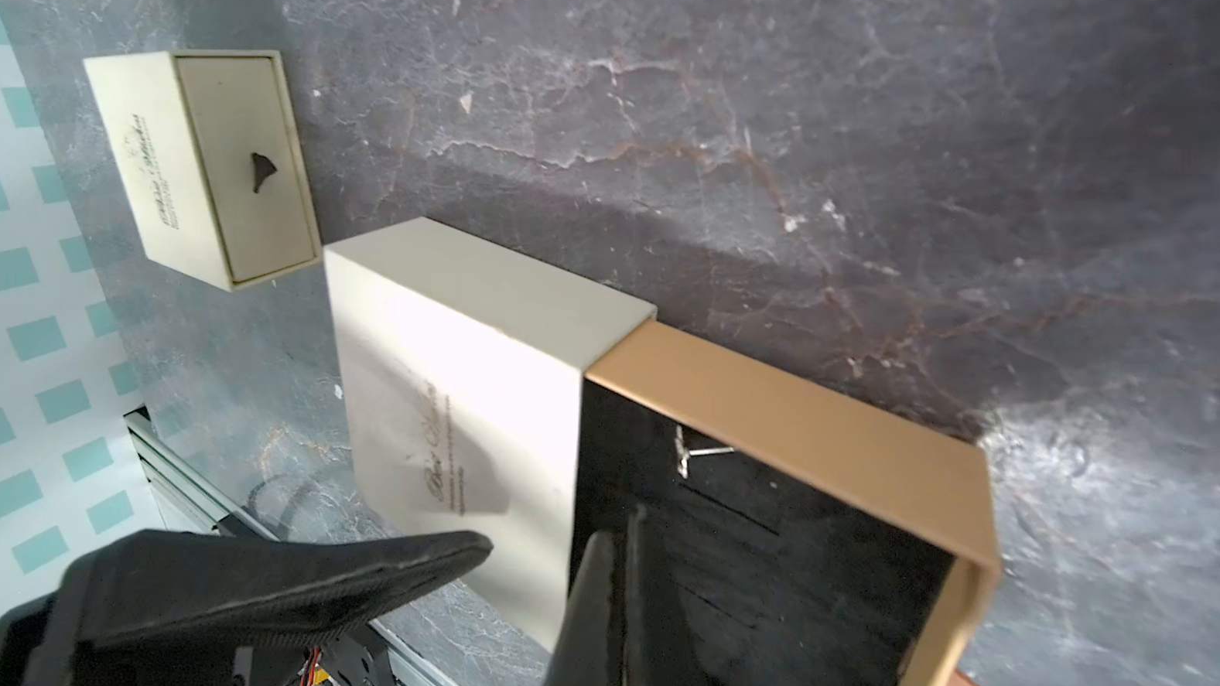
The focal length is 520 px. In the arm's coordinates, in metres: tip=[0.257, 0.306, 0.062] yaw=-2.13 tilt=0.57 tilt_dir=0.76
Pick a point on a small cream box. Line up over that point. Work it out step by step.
Small cream box: at (198, 112)
Where the gripper would land: (694, 470)
Offset right in the picture ≈ -0.178 m
Offset up in the picture ≈ 0.070 m
Picture right, in the arm's axes = (cos(yaw), sin(yaw)) = (cos(-2.13), sin(-2.13)) = (-0.531, -0.848)
Picture up, in the arm's axes = (-sin(yaw), cos(yaw)) = (0.848, -0.531)
Move = offset right * picture right + offset up * picture up = -0.178 * (-0.531, -0.848) + 0.070 * (0.848, -0.531) = (0.154, 0.114) m
New position = tip + move = (0.257, 0.306) + (0.154, 0.114) = (0.411, 0.420) m
Length of the move = sqrt(0.154^2 + 0.114^2) = 0.192 m
Already lined up (within 0.02 m)? 0.192 >= 0.02, so no
